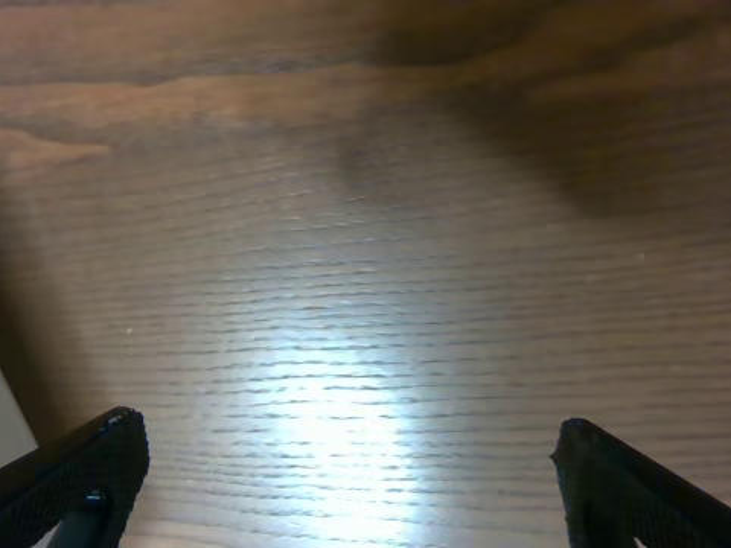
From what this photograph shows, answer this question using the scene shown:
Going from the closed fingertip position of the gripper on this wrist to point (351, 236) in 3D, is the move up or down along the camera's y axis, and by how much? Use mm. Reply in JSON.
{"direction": "up", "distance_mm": 47}

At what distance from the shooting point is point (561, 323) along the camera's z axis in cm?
16.1

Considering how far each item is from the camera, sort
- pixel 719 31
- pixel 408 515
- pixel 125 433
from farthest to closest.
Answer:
pixel 408 515, pixel 719 31, pixel 125 433

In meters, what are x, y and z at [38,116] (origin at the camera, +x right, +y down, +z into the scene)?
(-0.116, -0.056, 0.170)

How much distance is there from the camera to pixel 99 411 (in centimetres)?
19.6

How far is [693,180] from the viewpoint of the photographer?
146 millimetres

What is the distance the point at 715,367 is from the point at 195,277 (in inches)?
6.85

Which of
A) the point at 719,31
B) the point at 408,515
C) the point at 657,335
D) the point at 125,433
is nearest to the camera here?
the point at 125,433

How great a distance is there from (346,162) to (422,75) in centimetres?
3.5

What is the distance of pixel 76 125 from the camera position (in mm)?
169

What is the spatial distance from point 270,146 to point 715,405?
16.6 cm

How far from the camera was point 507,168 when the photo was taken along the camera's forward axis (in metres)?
0.153

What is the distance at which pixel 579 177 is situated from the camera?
15.0 centimetres

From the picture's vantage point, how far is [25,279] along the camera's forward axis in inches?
7.35

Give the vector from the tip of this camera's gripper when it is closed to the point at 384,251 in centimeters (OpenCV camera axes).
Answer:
(1.0, -4.2, 6.9)

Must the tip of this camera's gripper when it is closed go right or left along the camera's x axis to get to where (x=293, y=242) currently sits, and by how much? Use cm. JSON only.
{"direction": "left", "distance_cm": 2.1}

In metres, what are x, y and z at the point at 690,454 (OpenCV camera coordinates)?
(0.107, 0.059, 0.166)

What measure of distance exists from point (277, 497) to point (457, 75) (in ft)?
0.545

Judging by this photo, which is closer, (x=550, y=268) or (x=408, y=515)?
(x=550, y=268)

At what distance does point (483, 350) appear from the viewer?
16.7 cm

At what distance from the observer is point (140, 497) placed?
204 mm

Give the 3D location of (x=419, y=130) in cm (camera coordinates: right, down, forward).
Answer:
(1.7, -4.5, 15.3)

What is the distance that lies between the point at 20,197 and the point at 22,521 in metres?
0.157

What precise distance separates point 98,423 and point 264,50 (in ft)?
0.394

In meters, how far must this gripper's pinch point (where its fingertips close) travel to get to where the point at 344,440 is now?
0.092

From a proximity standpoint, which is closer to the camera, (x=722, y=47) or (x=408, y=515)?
(x=722, y=47)

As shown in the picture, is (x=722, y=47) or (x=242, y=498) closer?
(x=722, y=47)
